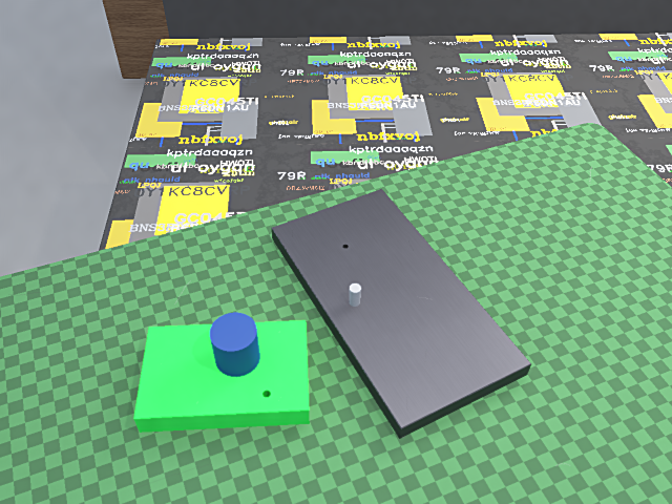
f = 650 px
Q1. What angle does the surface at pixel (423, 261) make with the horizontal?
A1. Approx. 0°

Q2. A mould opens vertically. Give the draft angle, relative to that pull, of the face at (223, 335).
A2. Approx. 90°

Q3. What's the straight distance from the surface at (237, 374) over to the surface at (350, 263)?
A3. Approx. 12.9 cm

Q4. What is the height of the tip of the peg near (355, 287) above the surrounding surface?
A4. Approx. 1.6 cm

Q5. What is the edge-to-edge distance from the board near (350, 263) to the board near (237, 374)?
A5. Approx. 1.7 cm

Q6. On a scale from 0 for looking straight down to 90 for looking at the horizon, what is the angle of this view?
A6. Approx. 43°

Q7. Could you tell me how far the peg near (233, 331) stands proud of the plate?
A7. Approx. 3.0 cm

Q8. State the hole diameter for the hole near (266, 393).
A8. Approx. 0.5 cm

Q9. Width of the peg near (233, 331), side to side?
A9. Approx. 3.0 cm

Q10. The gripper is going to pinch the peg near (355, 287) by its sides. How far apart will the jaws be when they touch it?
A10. Approx. 0.8 cm

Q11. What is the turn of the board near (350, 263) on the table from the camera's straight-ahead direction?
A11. Approx. 29°

